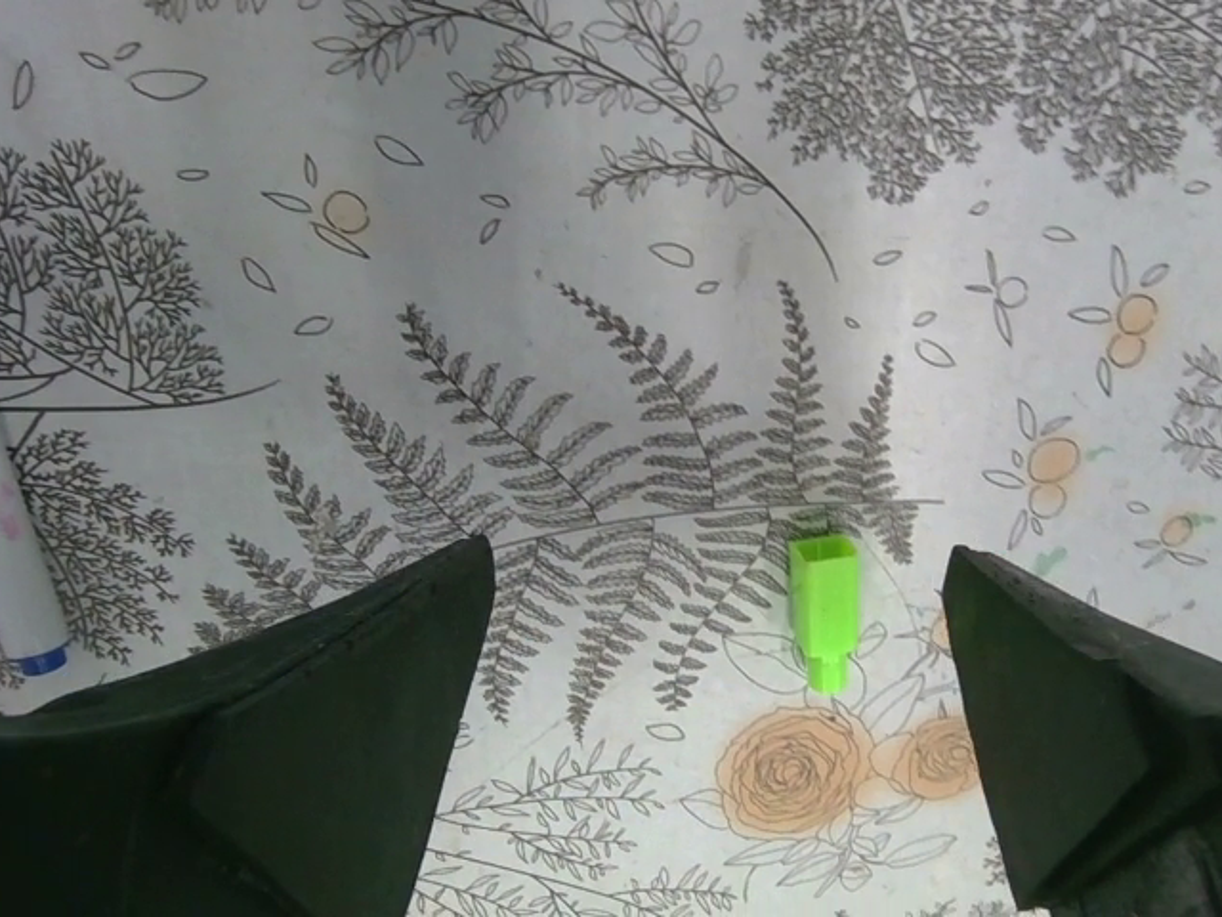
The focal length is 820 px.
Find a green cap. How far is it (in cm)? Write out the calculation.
Pixel: (825, 608)
Opposite edges: (823, 535), (823, 694)
Span in pixels = 694 - 535 = 159 px
Real span ≈ 3.7 cm
Depth = focal length * real span / span in pixels = 820 * 3.7 / 159 = 19.1 cm
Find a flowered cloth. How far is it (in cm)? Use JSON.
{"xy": [713, 230], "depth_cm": 15.7}
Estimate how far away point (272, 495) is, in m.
0.157
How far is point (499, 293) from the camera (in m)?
0.153
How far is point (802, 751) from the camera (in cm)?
20.3
